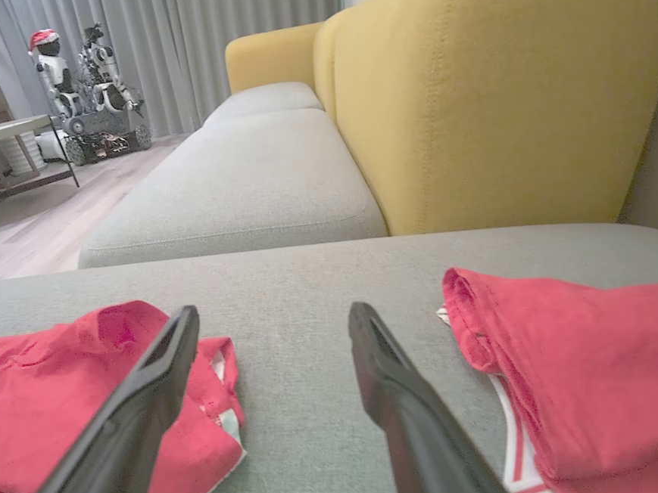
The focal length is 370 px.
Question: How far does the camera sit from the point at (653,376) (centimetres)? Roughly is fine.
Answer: 21cm

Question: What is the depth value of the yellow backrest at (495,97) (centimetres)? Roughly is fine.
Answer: 50cm

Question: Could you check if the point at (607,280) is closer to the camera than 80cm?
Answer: yes

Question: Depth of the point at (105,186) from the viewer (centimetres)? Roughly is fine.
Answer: 225cm

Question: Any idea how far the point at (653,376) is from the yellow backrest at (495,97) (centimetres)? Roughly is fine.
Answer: 38cm

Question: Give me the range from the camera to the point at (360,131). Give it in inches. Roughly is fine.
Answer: 35in

